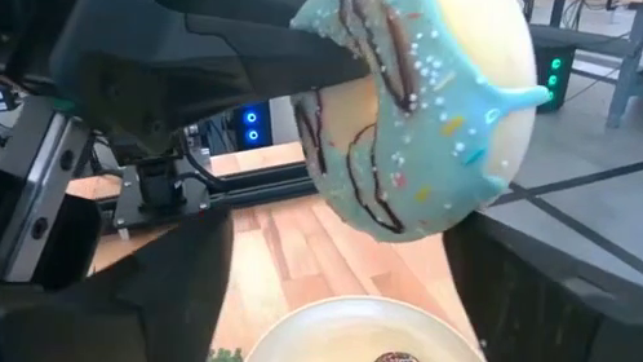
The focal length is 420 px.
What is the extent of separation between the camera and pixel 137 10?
0.106 meters

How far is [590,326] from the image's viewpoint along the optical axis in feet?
0.211

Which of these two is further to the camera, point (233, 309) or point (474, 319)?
point (233, 309)

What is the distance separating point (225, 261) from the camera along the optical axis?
9.6cm

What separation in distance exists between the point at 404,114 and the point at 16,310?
3.19 inches

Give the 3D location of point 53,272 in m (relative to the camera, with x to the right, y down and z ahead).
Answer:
(-0.088, 0.030, 0.133)

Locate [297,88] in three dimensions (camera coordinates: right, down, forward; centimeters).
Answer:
(-0.7, -2.8, 12.4)

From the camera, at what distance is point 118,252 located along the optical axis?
0.516 m

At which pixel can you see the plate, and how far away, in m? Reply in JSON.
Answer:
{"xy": [315, 344], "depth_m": 0.378}

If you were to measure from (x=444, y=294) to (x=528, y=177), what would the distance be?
7.498 feet

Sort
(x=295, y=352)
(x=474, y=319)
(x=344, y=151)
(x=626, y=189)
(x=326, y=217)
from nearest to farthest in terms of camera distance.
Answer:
(x=474, y=319) → (x=344, y=151) → (x=295, y=352) → (x=326, y=217) → (x=626, y=189)

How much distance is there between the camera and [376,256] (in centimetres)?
49.9

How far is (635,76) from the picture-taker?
9.748 ft

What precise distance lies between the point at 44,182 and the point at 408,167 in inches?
4.00

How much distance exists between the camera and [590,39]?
10.293 feet

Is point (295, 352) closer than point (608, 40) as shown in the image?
Yes

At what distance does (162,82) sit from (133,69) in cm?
2.0

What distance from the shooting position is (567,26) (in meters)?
3.684
